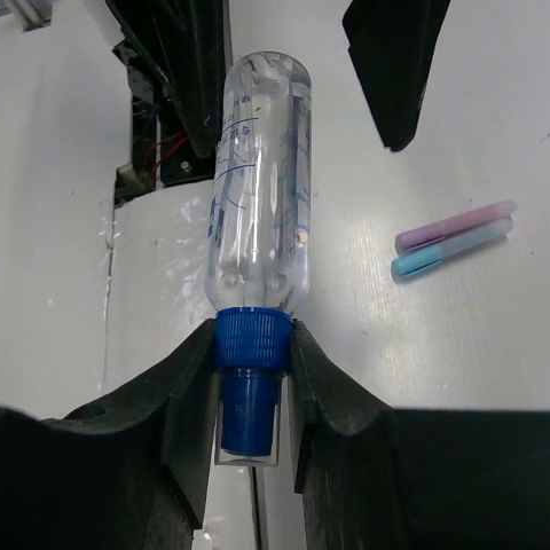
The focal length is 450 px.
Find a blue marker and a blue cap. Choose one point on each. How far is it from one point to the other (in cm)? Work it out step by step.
Blue marker: at (423, 260), depth ≈ 42.8 cm
Blue cap: at (252, 335), depth ≈ 12.2 cm
Offset across the image ≈ 15.2 cm
Depth offset = 42.8 - 12.2 = 30.6 cm
Distance = √(offset across the image² + depth offset²) = √(15.2² + 30.6²) = 34.2 cm
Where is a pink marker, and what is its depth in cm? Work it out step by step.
Location: (413, 240)
Opposite edges: (395, 245), (516, 206)
Size in the image = √((516 - 395)² + (245 - 206)²) = 127 px
True size ≈ 12.3 cm
Depth = focal length × true size / size in the image = 450 × 12.3 / 127 = 43.6 cm
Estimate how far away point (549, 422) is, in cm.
3.4
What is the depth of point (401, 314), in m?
0.429
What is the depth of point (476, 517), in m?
0.030
